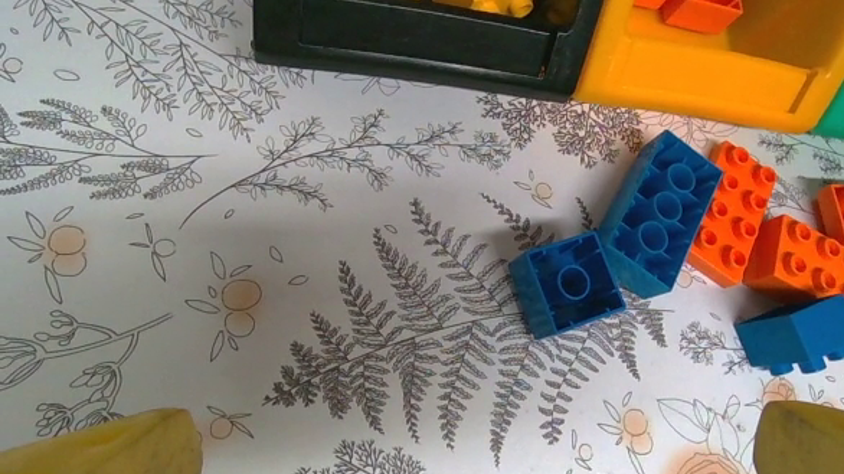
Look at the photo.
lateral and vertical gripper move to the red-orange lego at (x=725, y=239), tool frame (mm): 112 to the right; 42 down
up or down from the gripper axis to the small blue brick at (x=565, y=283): down
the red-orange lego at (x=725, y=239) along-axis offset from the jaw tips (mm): 150
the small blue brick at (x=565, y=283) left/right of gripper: right
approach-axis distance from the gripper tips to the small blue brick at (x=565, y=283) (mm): 112
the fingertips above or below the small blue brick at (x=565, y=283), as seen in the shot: below
